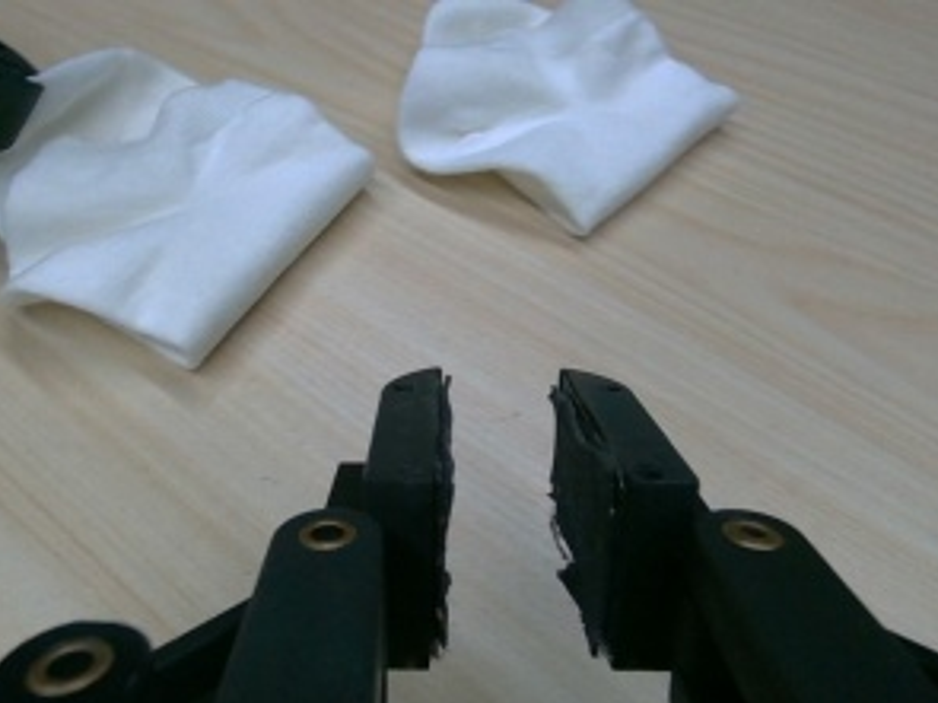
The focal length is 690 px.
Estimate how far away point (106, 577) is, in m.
0.141
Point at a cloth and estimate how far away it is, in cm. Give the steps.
Location: (551, 100)
Endpoints: (425, 42), (682, 152)
Size in pixels = sqrt((682 - 425)**2 + (152 - 42)**2) = 280 px
Actual size ~ 8.5 cm
Depth = focal length * actual size / size in pixels = 690 * 8.5 / 280 = 20.9 cm
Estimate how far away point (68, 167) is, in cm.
18.4
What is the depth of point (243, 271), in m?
0.178
